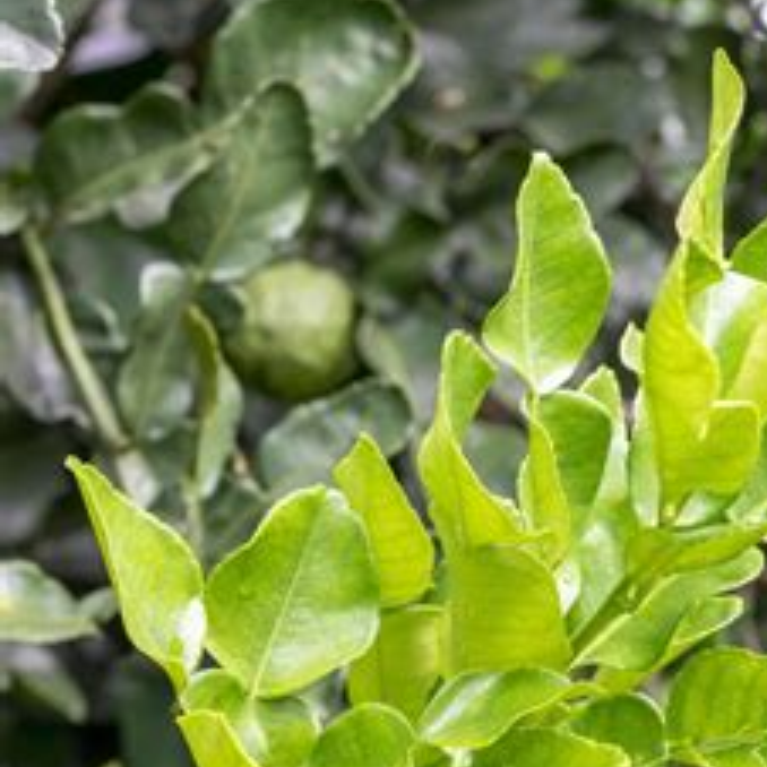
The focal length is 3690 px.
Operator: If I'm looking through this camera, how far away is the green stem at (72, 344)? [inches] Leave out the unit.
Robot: 44.4
